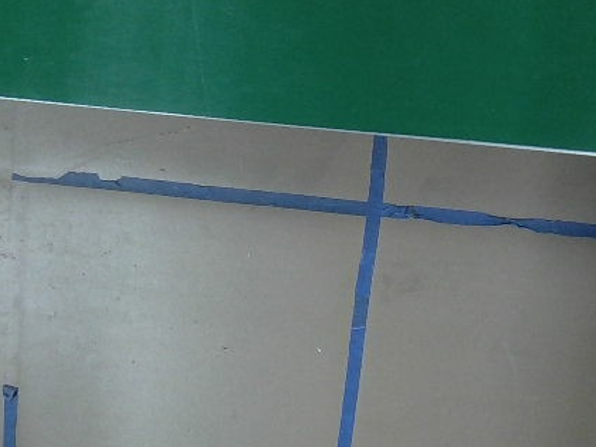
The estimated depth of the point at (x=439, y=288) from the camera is 459 mm.
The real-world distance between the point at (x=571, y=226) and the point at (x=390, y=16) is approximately 197 mm.
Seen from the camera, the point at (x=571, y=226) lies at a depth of 451 mm.
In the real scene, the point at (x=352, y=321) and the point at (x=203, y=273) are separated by 111 mm, point to point.
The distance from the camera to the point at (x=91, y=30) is 374 mm.
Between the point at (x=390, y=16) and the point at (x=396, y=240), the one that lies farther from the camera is the point at (x=396, y=240).
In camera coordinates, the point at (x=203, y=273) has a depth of 462 mm.
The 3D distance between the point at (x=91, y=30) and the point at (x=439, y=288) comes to 277 mm.
